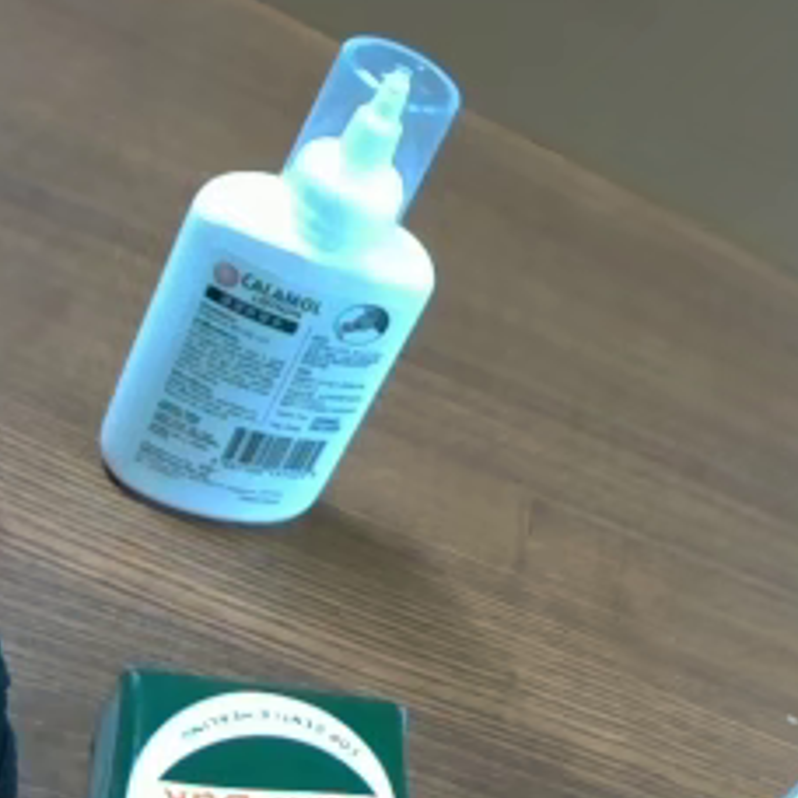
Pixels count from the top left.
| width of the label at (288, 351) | 5 centimeters. |
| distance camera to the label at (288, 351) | 28 centimeters. |
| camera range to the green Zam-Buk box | 23 centimeters. |
